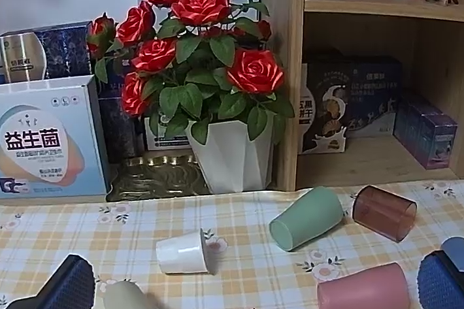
**If the green cup near (307, 217) were shoved sideways into the white cup near (183, 253), which side of the green cup near (307, 217) would take the hit, left or right, as the camera sees it?
(1) right
(2) left**
2

**Pulling a blind down over this picture from the top, which disappears first: the pink cup near (363, 292) or the green cup near (307, 217)?
(1) the green cup
(2) the pink cup**
1

**If this picture were rotated 180 degrees, would the green cup near (307, 217) end up to the right or left of the white cup near (183, 253)?
(1) left
(2) right**
1

**If you stood in front of the camera, facing it, which way, left or right, would you turn your head to look straight at the pink cup near (363, 292)?
(1) right
(2) left**
2

**If the camera pans left, will the pink cup near (363, 292) drift toward the middle of the frame?
(1) yes
(2) no**
2

